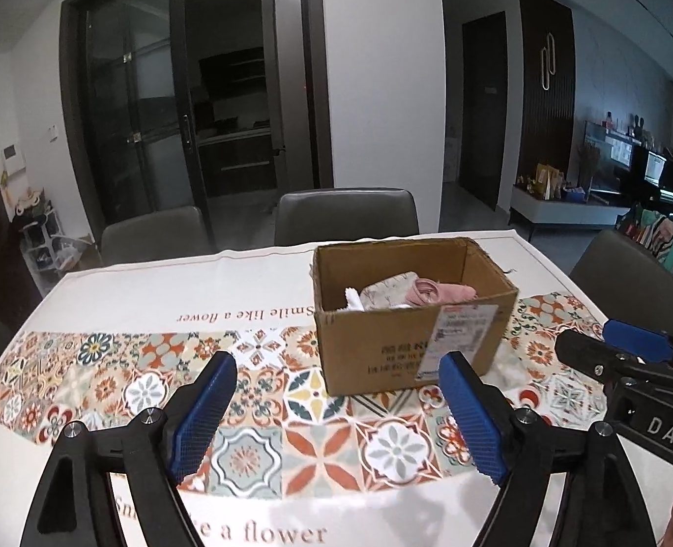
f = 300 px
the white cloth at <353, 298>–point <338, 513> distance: 0.277 m.
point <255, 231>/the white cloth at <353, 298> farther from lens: Point <255, 231>.
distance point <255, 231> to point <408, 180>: 1.465 m.
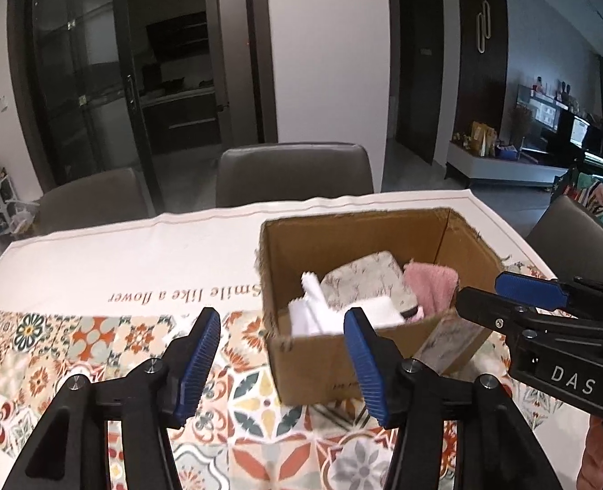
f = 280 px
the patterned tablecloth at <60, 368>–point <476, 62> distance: 3.036 m.
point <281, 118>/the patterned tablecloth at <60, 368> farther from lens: Point <281, 118>.
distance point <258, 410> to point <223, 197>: 0.482 m.
